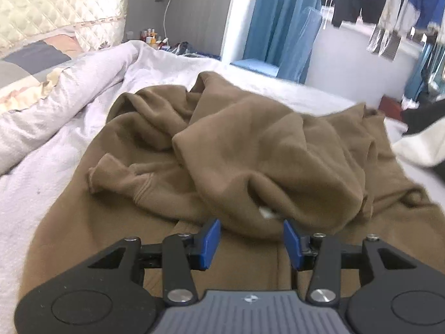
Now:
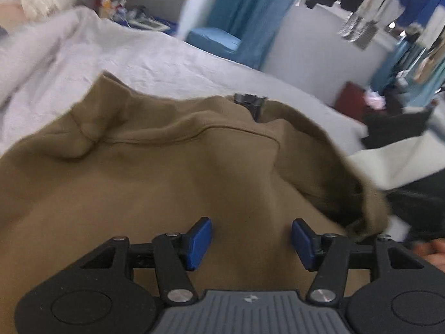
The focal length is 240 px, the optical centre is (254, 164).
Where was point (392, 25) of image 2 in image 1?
[412, 31]
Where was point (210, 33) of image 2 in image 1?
[250, 63]
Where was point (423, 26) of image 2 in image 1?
[439, 25]
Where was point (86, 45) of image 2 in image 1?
[148, 70]
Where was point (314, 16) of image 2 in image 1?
[343, 37]
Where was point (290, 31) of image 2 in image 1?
[322, 54]
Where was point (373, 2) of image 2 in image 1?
[391, 11]
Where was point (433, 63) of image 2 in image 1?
out of view
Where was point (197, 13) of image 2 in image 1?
[234, 45]
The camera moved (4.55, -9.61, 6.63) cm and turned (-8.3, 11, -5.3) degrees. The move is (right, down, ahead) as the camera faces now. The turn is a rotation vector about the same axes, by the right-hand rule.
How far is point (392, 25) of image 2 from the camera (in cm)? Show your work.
Match in image 1: (412, 31)
Lens distortion: too large to triangulate
Estimated depth ≈ 129.5 cm
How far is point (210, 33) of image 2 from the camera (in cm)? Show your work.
Match in image 1: (250, 63)
Lens distortion: too large to triangulate
Estimated depth ≈ 152.2 cm
